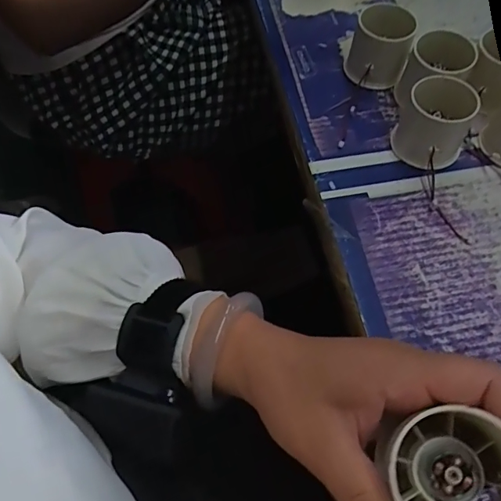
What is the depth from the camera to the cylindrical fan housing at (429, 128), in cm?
36.3
